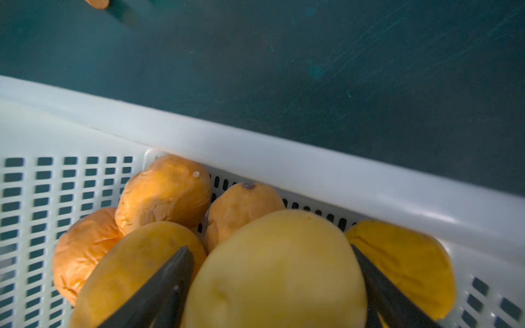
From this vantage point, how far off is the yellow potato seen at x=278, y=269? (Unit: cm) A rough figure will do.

About 6 centimetres.

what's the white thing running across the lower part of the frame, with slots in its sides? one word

basket

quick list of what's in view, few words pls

white basket, yellow-orange potato-like items, dark gripper fingers, dark surface

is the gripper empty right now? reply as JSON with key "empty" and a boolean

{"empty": false}

